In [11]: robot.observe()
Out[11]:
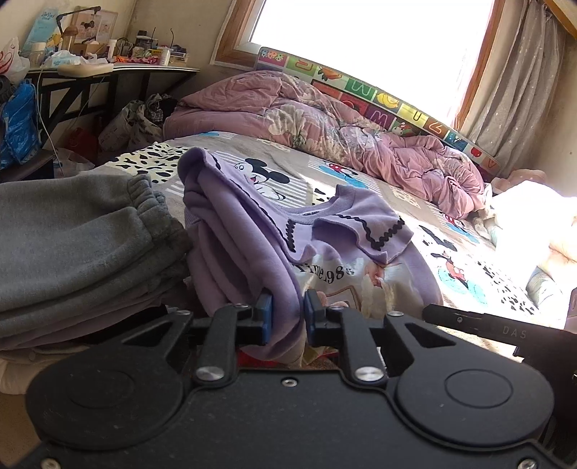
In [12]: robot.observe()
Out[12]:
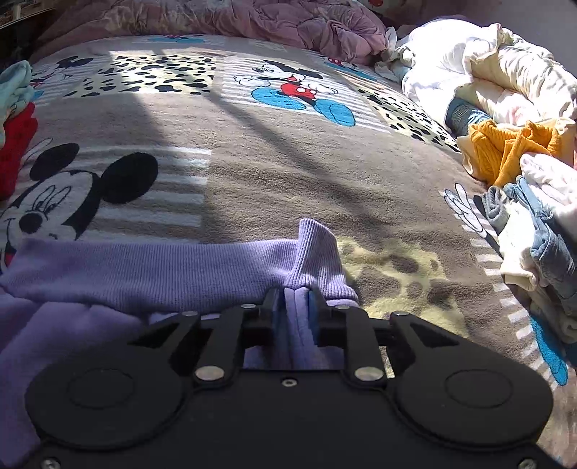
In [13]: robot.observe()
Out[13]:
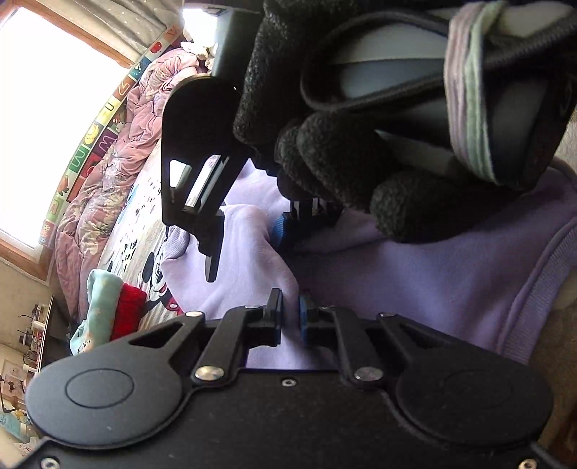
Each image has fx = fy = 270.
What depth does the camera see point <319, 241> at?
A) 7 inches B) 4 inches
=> A
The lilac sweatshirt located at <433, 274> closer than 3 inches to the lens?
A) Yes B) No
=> B
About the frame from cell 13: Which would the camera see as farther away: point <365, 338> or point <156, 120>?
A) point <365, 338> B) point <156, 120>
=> B
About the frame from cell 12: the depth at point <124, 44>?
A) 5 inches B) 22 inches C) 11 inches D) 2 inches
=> B
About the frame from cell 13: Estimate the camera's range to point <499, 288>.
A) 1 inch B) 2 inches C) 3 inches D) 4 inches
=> D
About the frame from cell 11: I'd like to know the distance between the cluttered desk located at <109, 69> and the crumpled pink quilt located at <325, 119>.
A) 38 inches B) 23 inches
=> A
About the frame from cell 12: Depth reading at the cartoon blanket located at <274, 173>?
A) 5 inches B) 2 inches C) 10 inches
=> C
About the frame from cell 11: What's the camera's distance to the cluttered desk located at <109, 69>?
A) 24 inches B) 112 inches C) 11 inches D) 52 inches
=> A
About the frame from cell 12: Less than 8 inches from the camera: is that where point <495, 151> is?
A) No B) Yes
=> A
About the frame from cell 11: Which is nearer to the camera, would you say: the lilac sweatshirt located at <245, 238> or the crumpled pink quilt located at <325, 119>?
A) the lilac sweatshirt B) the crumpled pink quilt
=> A
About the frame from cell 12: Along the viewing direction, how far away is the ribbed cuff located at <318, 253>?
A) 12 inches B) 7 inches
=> B
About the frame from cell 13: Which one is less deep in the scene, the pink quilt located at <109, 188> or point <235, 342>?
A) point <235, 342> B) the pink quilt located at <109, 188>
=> A
